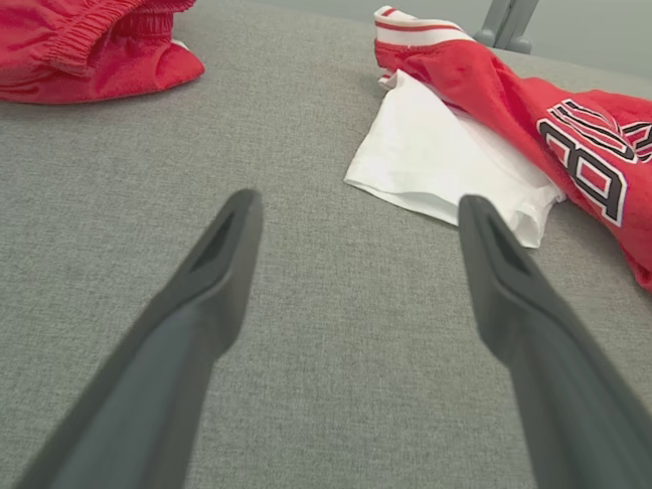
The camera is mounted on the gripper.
Which has the lower depth value, point 418,442 or point 218,101?
Options: point 418,442 | point 218,101
point 418,442
From the camera's point of view, which is nearer: point 610,175 or point 119,312?
Options: point 610,175 | point 119,312
point 119,312
From where this photo was taken, how far away is point 590,308?
Options: 22.3 in | 47.2 in | 10.5 in
10.5 in
What's the length of the vector from point 20,55 to point 305,248?
Options: 14.5 in | 29.2 in | 3.6 in | 7.2 in
7.2 in
Is the separation between point 305,248 and the camera under 20 in?
Options: No | Yes
Yes
